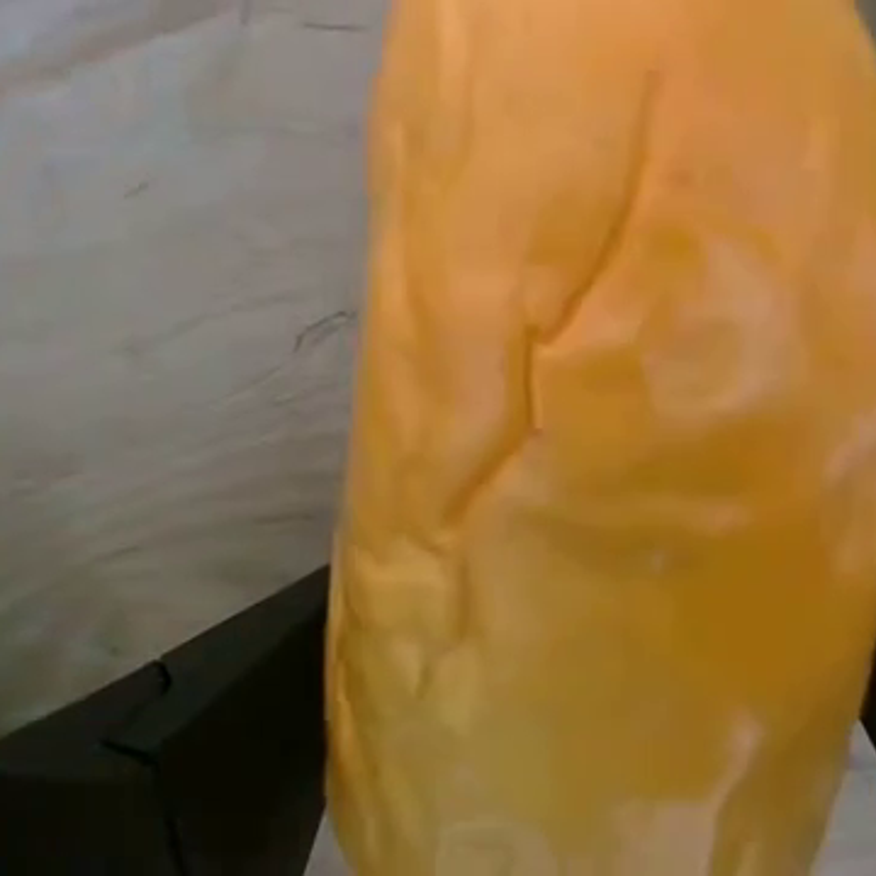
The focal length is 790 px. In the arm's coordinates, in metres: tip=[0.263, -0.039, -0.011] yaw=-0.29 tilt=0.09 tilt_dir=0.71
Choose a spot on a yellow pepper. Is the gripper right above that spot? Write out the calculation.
Yellow pepper: pixel (624, 463)
Where the gripper would land: (592, 583)
Gap right in the image ≈ -0.002 m
Gap up in the image ≈ 0.027 m
Image right, in the arm's axes = (cos(yaw), sin(yaw)) = (cos(-0.29), sin(-0.29)) = (0.958, -0.286)
Image up, in the arm's axes = (-sin(yaw), cos(yaw)) = (0.286, 0.958)
Move = gap right × image right + gap up × image up = -0.002 × (0.958, -0.286) + 0.027 × (0.286, 0.958) = (0.006, 0.026) m
New position = tip + move = (0.263, -0.039) + (0.006, 0.026) = (0.269, -0.013) m
Distance to move = √(0.006² + 0.026²) = 0.027 m
Lined up (within 0.02 m)? 0.027 ≥ 0.02, so no
